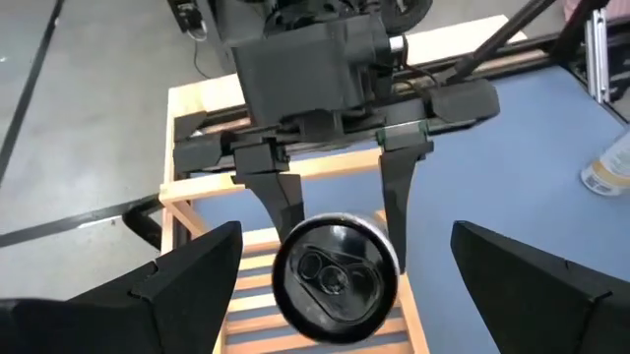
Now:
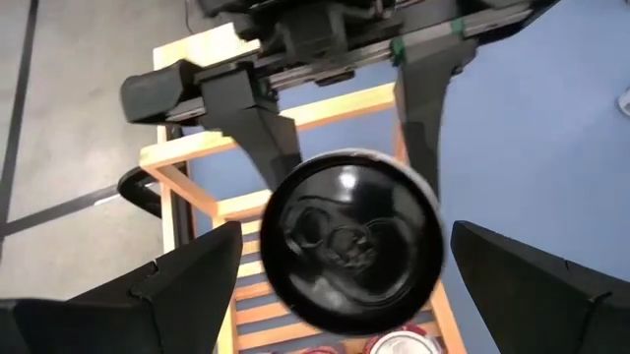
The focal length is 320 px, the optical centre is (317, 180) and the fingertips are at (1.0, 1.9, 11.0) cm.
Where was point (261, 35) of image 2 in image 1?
[283, 121]
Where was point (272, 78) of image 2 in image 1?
[286, 147]
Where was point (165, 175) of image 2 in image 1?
[178, 208]
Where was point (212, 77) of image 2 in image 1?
[243, 146]
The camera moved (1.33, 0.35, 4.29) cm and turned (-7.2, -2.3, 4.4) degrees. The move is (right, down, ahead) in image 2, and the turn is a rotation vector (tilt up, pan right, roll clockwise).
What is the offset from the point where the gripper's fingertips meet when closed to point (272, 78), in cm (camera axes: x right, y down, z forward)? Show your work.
In image 1: (286, 147)
Lens distortion: small
Corrected for the turn = (286, 147) rotated by (7.2, 2.3, -4.4) degrees = (294, 108)
Parallax in y = 108 - 78 = 30 px
Pixels from centre = 108 - 180 = -72 px
Depth = (focal length × move down - pixels from centre × move ahead) / parallax = (320 × 0.35 - (-72) × 4.29) / 30 = (112 - (-308.88)) / 30 = 420.88 / 30 = 14.0 cm
Right of the camera = (x - centre x) × depth / focal length = (272 - 317) × 14.0 / 320 = -2.0 cm
Down from the camera = (y - centre y) × depth / focal length = (78 - 180) × 14.0 / 320 = -4.5 cm
From the fingertips = (right, down, depth) - fingertips = (-2.0, -4.5, 14.0) - (1.0, 1.9, 11.0) = (-3.0, -6.4, 3.0) cm
Between the fingers? no
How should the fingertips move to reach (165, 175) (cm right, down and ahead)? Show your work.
In image 1: (178, 208)
Lens distortion: small
Corrected for the turn = (178, 208) rotated by (7.2, 2.3, -4.4) degrees = (195, 177)
Parallax in x = 195 - 165 = 30 px
Pixels from centre = 195 - 317 = -122 px
Depth = (focal length × move right - pixels from centre × move ahead) / parallax = (320 × 1.33 - (-122) × 4.29) / 30 = (425.6 - (-523.38)) / 30 = 948.98 / 30 = 31.6 cm
Right of the camera = (x - centre x) × depth / focal length = (165 - 317) × 31.6 / 320 = -15.0 cm
Down from the camera = (y - centre y) × depth / focal length = (175 - 180) × 31.6 / 320 = -0.5 cm
From the fingertips = (right, down, depth) - fingertips = (-15.0, -0.5, 31.6) - (1.0, 1.9, 11.0) = (-16.0, -2.4, 20.6) cm
Between the fingers? no
